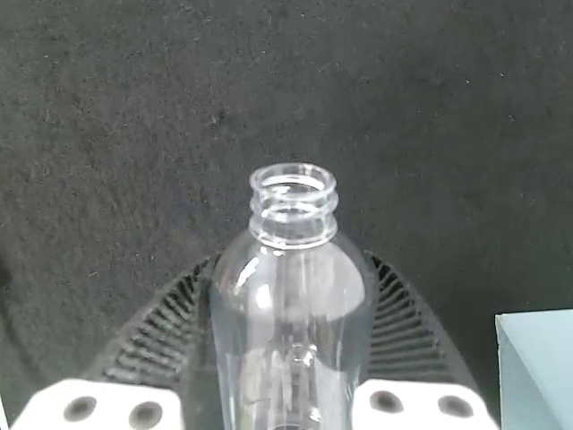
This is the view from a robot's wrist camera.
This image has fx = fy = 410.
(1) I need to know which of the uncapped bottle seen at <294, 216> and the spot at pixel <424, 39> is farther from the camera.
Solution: the spot at pixel <424, 39>
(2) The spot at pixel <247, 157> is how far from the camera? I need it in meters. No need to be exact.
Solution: roughly 0.23 meters
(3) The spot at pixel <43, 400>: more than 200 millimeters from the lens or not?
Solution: nope
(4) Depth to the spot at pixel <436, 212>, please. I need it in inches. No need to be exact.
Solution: roughly 9 inches
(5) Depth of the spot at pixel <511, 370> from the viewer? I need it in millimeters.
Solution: roughly 219 millimeters
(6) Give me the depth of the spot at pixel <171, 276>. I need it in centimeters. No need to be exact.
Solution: roughly 24 centimeters
